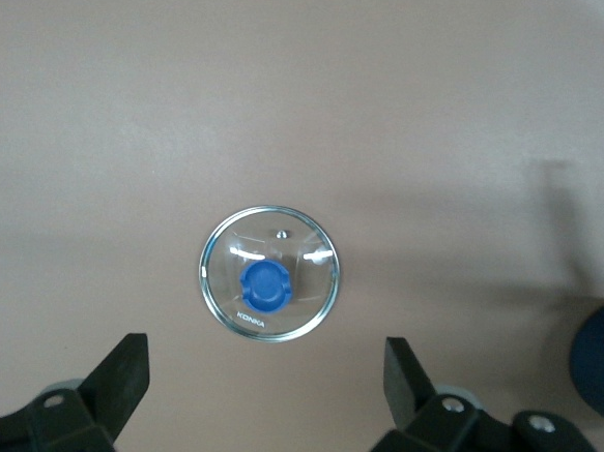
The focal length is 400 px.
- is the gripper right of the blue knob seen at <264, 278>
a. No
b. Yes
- b. Yes
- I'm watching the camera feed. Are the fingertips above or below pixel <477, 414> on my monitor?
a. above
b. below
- a. above
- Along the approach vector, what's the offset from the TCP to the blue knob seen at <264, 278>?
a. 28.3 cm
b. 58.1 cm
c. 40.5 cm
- a. 28.3 cm
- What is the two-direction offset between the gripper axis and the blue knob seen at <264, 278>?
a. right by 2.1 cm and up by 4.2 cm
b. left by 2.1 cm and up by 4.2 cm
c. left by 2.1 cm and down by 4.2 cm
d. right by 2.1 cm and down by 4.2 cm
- c. left by 2.1 cm and down by 4.2 cm
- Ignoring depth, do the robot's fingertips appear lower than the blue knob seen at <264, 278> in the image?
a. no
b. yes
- b. yes
